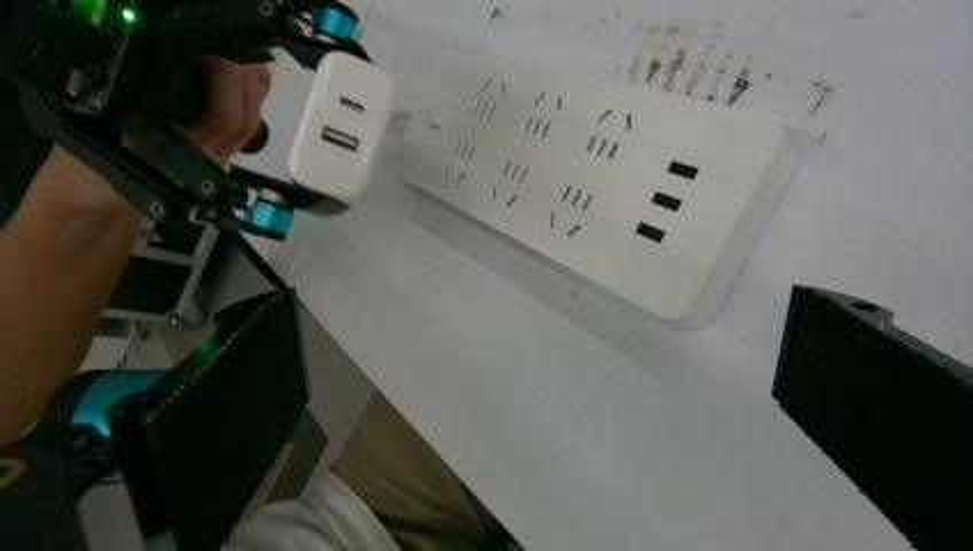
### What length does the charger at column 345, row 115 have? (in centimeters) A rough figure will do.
5

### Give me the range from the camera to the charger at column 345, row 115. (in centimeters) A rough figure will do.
17

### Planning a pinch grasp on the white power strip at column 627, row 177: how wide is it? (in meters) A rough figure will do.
0.08

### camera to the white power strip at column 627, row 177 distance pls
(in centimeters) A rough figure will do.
22

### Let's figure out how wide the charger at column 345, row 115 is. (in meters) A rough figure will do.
0.03

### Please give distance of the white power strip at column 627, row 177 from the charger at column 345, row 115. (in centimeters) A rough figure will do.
12

